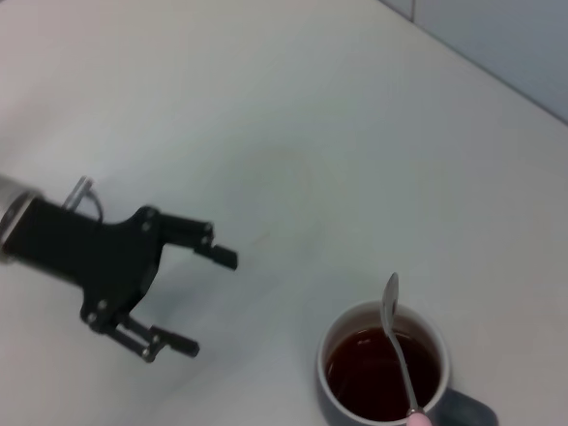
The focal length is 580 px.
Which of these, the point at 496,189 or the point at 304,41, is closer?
the point at 496,189

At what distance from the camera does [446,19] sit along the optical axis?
0.563m

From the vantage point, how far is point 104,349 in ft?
1.583

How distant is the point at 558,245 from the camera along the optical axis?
0.468 meters

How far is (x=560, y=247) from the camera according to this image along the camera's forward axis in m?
0.467

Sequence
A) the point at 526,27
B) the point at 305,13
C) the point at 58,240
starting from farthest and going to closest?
the point at 305,13 > the point at 526,27 > the point at 58,240

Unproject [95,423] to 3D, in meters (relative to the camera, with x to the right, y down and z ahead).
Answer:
(-0.144, 0.161, 0.455)

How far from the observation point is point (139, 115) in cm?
60.3

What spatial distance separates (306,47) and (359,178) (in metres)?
0.174

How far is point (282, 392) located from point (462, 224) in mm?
201

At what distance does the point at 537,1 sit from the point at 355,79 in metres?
0.182

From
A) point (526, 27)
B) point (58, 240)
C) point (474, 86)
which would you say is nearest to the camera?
point (58, 240)

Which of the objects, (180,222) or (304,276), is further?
(304,276)

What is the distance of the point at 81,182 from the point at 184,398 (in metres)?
0.235

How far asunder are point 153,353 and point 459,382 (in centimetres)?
22.0

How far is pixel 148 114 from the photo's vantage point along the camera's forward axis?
60.2cm

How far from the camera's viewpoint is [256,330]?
0.470 metres

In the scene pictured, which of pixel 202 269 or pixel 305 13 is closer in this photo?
pixel 202 269

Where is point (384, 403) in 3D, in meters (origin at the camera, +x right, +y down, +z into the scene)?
(0.067, 0.127, 0.395)

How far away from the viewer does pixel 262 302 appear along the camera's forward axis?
481mm

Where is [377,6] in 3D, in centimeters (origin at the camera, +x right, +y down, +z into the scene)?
(10.1, -22.3, 63.1)

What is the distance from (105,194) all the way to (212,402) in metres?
0.227

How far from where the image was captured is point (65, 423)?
45.8 cm
